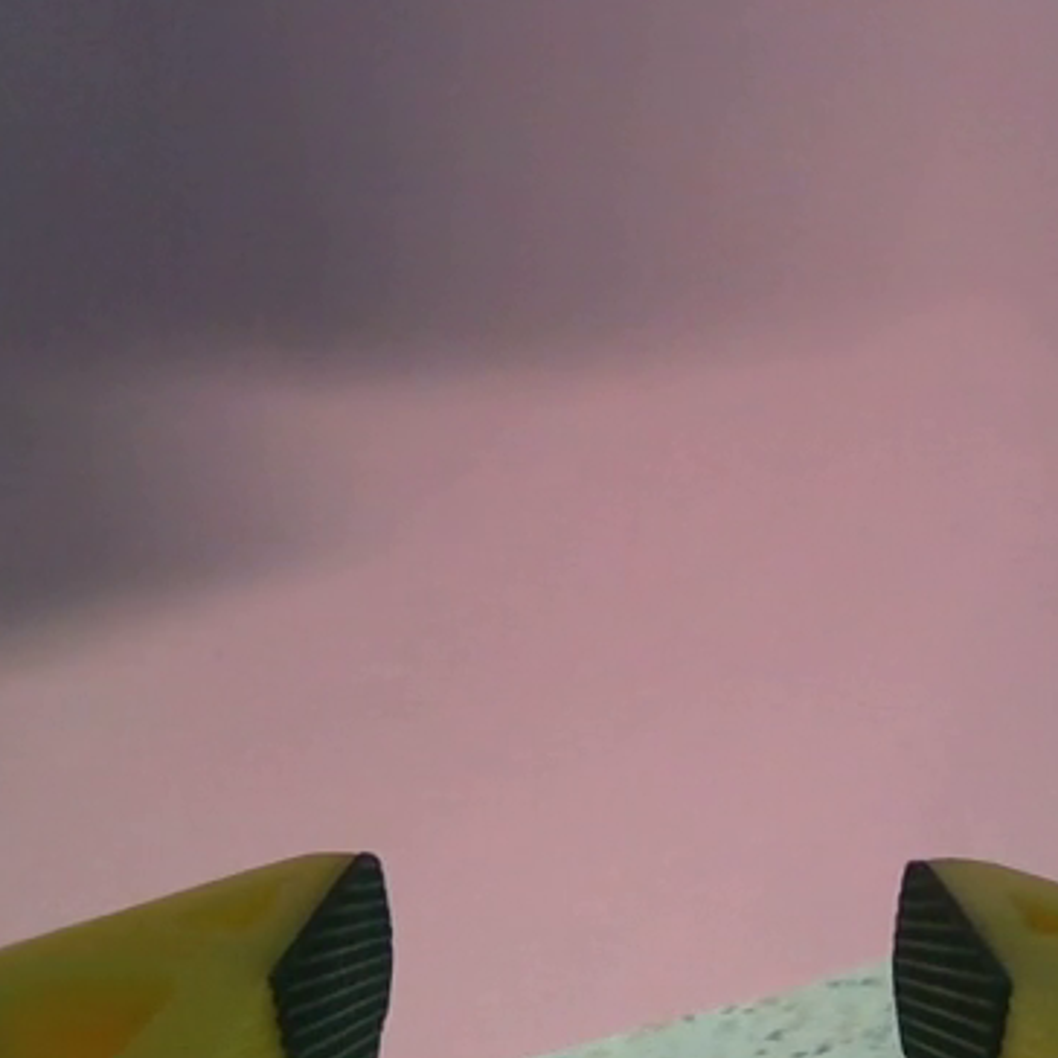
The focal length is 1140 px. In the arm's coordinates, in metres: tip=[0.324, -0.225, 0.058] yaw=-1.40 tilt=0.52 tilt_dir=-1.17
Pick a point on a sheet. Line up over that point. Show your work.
Sheet: pixel (571, 469)
Where the gripper would land: (448, 667)
Offset right in the image: about 0.016 m
Offset up in the image: about 0.023 m
Image right, in the arm's axes = (cos(yaw), sin(yaw)) = (cos(-1.40), sin(-1.40)) = (0.170, -0.985)
Image up, in the arm's axes = (-sin(yaw), cos(yaw)) = (0.985, 0.170)
Move = offset right * image right + offset up * image up = 0.016 * (0.170, -0.985) + 0.023 * (0.985, 0.170) = (0.025, -0.012) m
Target = tip + move = (0.324, -0.225) + (0.025, -0.012) = (0.349, -0.237) m
Distance to move = sqrt(0.025^2 + (-0.012)^2) = 0.028 m
Lined up to begin with (within 0.02 m)? 0.028 >= 0.02, so no
